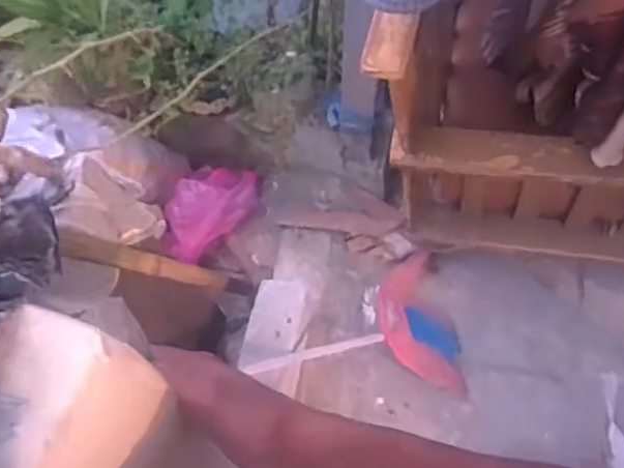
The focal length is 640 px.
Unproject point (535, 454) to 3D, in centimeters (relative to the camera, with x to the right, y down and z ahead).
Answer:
(48.6, 47.8, 136.5)

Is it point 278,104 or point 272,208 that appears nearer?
point 278,104

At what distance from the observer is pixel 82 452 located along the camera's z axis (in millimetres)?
279

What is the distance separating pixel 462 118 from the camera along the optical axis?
1.40 meters

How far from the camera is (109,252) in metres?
0.92

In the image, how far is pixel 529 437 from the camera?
1.39 meters

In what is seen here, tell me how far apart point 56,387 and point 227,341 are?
1089 mm

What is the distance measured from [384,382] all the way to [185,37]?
867 millimetres

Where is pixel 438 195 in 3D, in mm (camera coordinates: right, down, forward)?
(277, -85, 1385)

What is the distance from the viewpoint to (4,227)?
30.7cm

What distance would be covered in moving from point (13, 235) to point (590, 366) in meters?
1.38

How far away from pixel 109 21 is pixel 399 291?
2.854 feet

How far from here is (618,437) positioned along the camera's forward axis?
53.59 inches

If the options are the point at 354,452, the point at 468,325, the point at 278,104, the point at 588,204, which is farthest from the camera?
the point at 468,325

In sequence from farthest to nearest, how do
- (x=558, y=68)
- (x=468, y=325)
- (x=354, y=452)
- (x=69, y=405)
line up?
(x=468, y=325), (x=558, y=68), (x=354, y=452), (x=69, y=405)

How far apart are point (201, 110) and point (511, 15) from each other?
70.0 centimetres

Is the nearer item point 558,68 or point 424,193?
point 558,68

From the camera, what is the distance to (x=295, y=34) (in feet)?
4.34

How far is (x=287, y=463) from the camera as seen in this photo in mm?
401

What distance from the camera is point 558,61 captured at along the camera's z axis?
36.35 inches

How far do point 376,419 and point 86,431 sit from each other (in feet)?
4.06

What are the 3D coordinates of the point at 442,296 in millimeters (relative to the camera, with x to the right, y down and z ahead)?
(321, 154, 1555)
